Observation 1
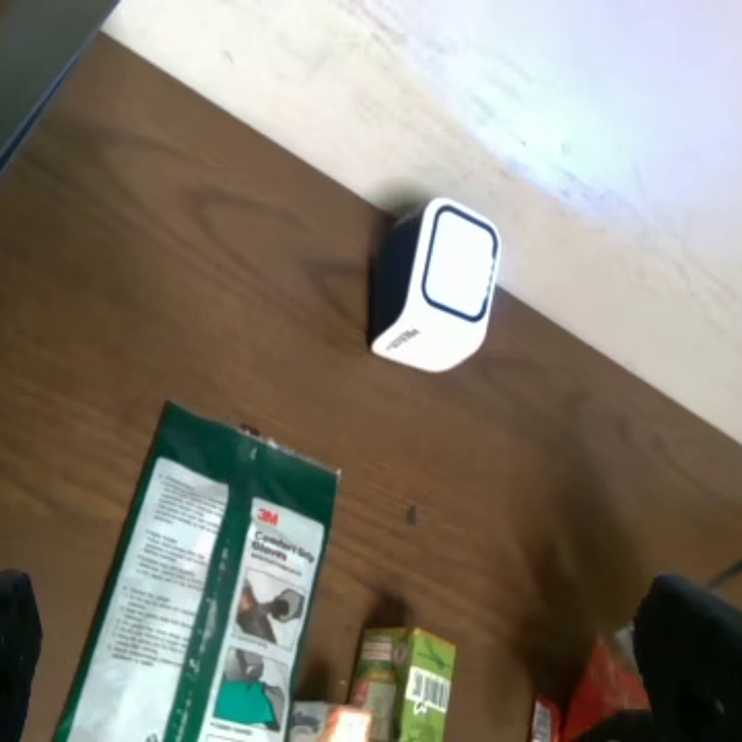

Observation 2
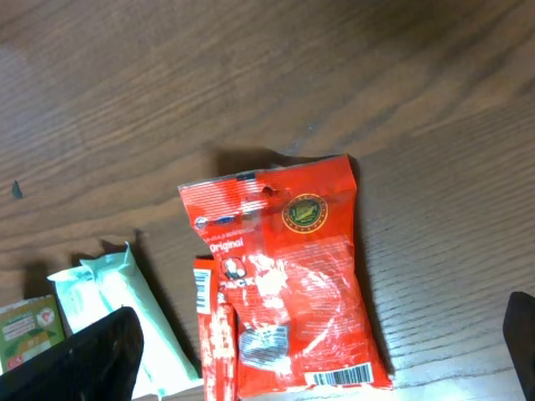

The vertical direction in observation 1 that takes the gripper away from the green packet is up.
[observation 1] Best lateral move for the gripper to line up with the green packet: left.
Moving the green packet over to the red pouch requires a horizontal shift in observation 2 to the right.
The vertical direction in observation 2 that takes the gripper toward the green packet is down.
